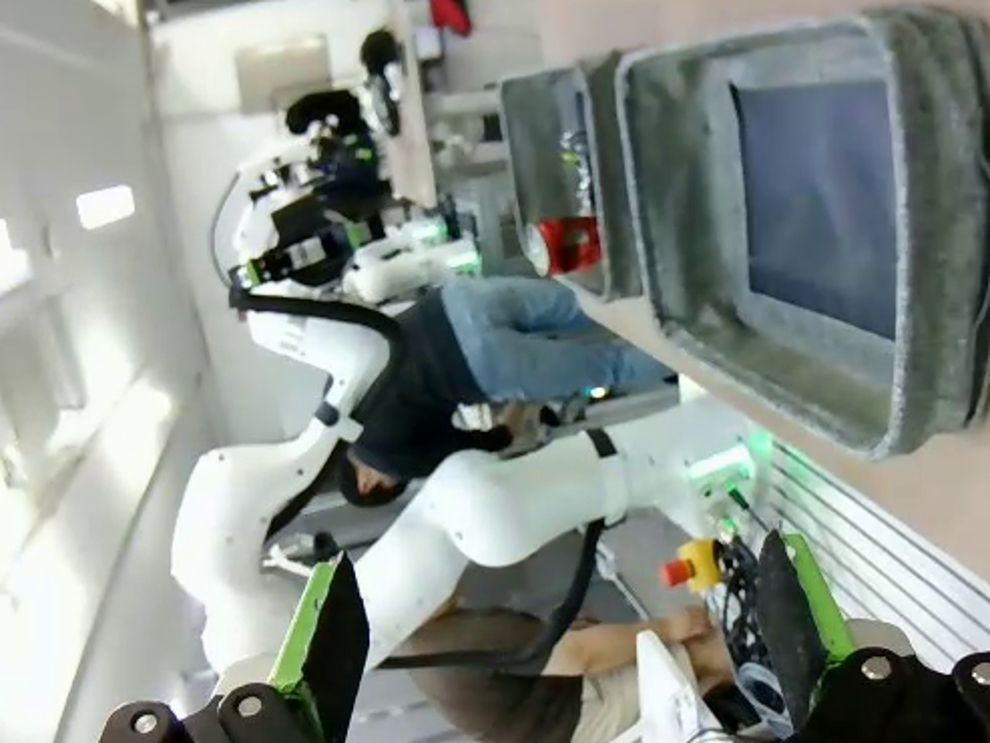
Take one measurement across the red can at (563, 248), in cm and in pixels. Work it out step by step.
Physical size: about 5.2 cm
Edges: (557, 217), (568, 273)
Size in pixels = sqrt((568 - 557)^2 + (273 - 217)^2) = 57 px
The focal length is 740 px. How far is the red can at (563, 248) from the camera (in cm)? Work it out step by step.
Distance = focal length * physical size / size in pixels = 740 * 5.2 / 57 = 67.5 cm
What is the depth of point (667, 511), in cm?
93.4
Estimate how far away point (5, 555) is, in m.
2.07
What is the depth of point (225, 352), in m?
5.75
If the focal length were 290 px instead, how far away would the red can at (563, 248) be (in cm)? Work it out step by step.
Distance = focal length * physical size / size in pixels = 290 * 5.2 / 57 = 26.5 cm
